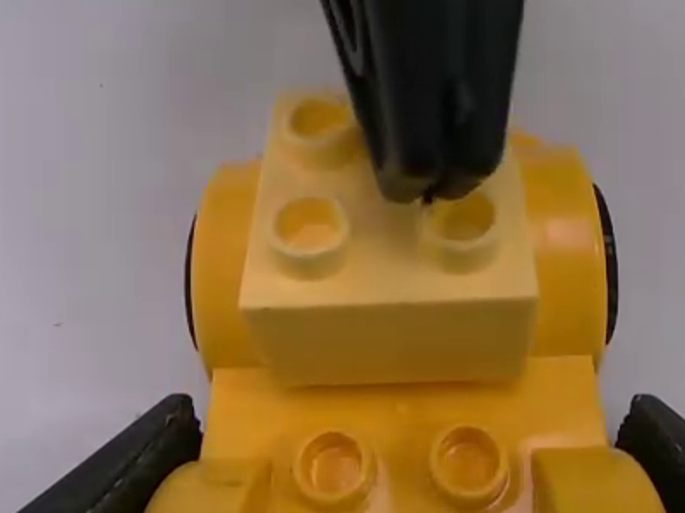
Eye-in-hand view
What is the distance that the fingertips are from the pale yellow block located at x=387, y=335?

Looks like 2.5 cm.

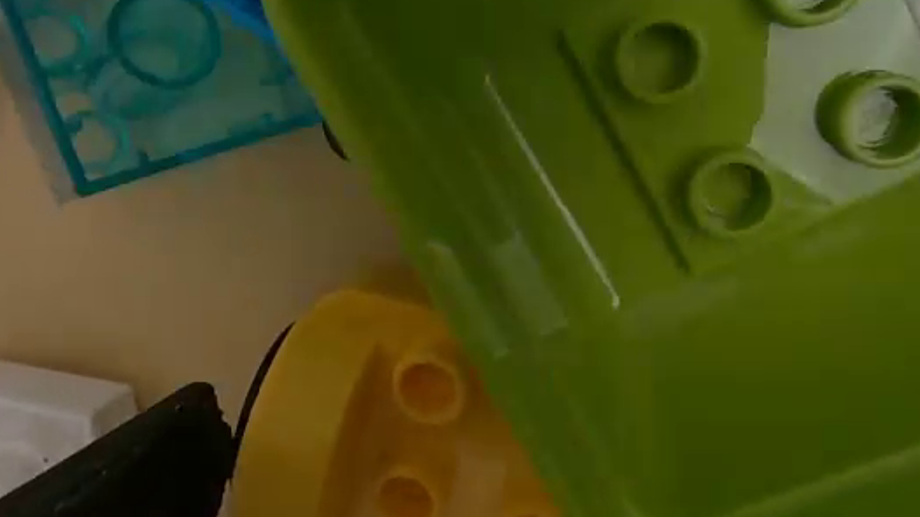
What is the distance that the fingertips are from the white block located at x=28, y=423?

Looks like 7.7 cm.

